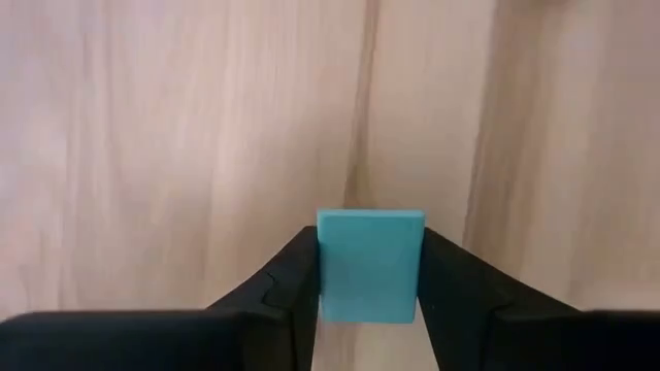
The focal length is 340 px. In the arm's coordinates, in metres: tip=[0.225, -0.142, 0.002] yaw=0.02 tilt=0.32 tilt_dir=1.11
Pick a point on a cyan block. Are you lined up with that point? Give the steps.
Cyan block: at (370, 264)
Going straight down, the gripper lands at: (363, 247)
Error right in the picture ≈ -0.001 m
Error up in the picture ≈ -0.001 m
Picture right, in the arm's axes = (cos(yaw), sin(yaw)) = (cos(0.02), sin(0.02)) = (1.000, 0.020)
Picture up, in the arm's axes = (-sin(yaw), cos(yaw)) = (-0.020, 1.000)
Move = error right × picture right + error up × picture up = -0.001 × (1.000, 0.020) + (-0.001) × (-0.020, 1.000) = (-0.001, -0.001) m
Target = tip + move = (0.225, -0.142) + (-0.001, -0.001) = (0.224, -0.143) m
Length of the move = √((-0.001)² + (-0.001)²) = 0.001 m
Lined up (within 0.02 m)? 0.001 < 0.02, so yes
